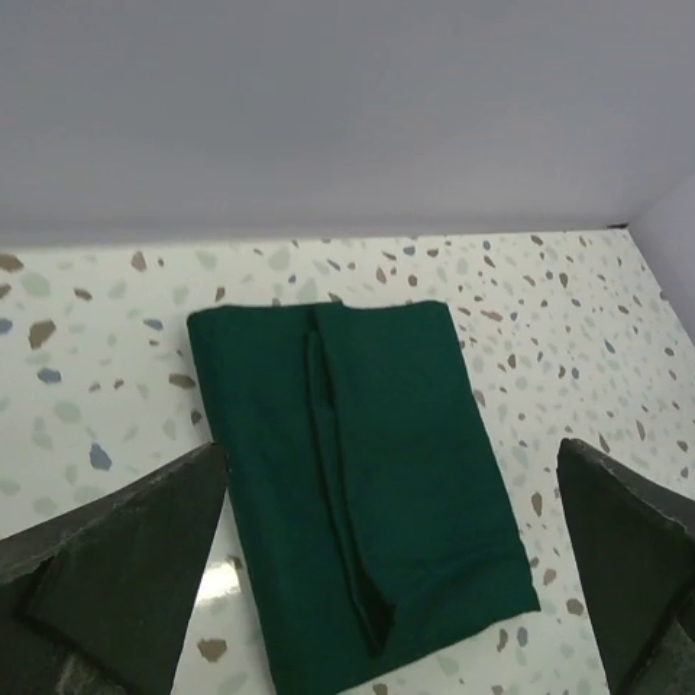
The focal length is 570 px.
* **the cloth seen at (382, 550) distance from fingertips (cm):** 32.9
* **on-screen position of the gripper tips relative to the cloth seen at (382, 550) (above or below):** above
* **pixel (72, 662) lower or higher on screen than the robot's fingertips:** lower
